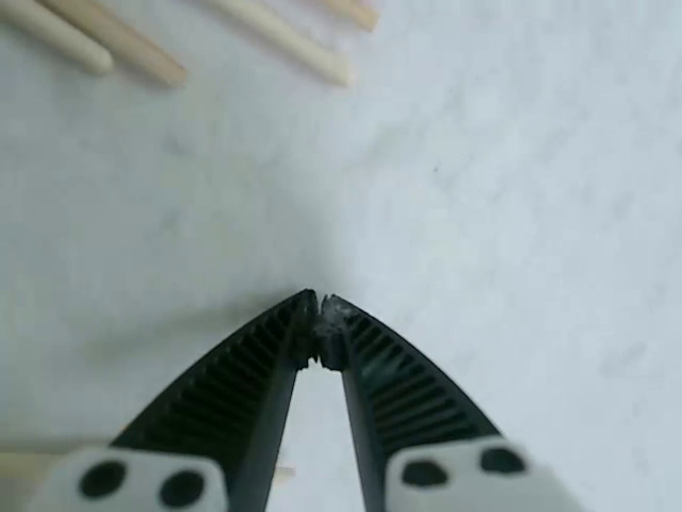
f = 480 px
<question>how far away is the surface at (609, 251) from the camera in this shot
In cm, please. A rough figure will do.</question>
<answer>It's roughly 17 centimeters from the lens.</answer>
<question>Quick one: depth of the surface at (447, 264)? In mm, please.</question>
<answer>That's 156 millimeters.</answer>
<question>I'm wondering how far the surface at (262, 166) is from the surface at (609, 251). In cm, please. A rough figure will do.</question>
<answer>About 12 centimeters apart.</answer>
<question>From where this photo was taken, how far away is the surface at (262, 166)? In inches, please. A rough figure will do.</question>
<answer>5 inches or so.</answer>
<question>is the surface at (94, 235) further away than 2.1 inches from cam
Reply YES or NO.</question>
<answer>YES</answer>
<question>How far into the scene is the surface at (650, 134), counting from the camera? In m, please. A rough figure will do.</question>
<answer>The surface at (650, 134) sits about 0.17 meters away.</answer>
